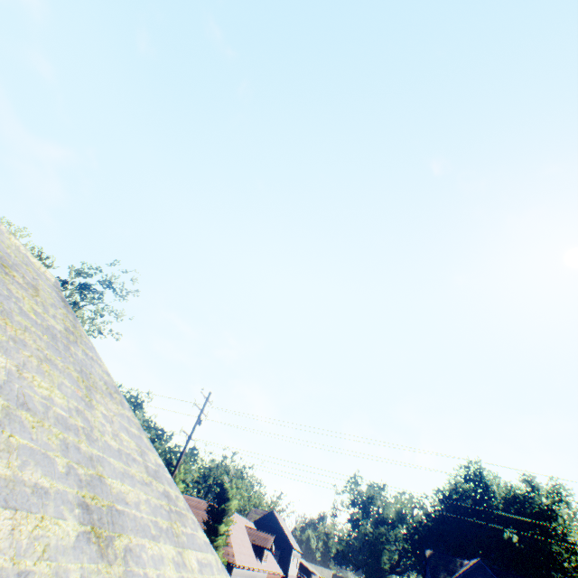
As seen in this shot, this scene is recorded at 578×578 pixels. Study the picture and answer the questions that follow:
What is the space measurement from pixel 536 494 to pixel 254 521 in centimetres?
5229

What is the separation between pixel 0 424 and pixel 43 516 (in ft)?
3.00

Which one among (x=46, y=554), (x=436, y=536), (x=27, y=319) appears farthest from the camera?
(x=436, y=536)

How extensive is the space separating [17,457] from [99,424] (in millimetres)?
1881

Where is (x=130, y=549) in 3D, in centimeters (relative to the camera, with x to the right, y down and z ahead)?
(-185, 303, 337)

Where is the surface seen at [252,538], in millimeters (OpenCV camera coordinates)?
(-4829, 32969, 38156)

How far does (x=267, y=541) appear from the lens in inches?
1492

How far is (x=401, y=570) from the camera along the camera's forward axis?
237 ft

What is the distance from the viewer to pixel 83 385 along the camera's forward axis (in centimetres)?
467

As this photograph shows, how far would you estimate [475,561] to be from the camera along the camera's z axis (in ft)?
119

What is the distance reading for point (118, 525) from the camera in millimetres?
3428

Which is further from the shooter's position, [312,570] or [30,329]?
[312,570]

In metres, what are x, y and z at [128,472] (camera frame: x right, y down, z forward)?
(-2.42, 2.78, 4.37)

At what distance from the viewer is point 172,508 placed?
5055mm

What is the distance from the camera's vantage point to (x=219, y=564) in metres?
5.51

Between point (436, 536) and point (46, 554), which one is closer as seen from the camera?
point (46, 554)

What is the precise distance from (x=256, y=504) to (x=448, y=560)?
52984 mm

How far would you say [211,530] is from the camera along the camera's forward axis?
27.8 metres

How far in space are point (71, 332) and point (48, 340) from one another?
109 cm

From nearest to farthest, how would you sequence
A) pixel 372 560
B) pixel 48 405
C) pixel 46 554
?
pixel 46 554 < pixel 48 405 < pixel 372 560

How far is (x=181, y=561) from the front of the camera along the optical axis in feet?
14.0

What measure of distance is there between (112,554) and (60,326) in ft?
12.2

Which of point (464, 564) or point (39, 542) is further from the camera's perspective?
point (464, 564)
